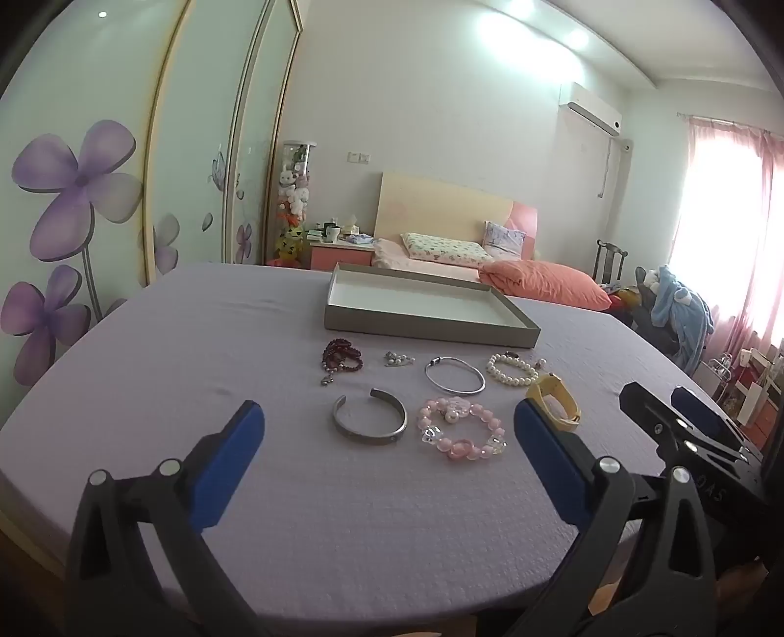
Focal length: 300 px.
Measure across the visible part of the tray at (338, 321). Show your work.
Actual size: about 34.3 cm
Edge pixels: (326, 295), (526, 315)
Apparent size = sqrt((526 - 326)^2 + (315 - 295)^2) = 201 px
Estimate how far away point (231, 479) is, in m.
0.073
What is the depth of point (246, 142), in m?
1.369
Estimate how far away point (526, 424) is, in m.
0.098
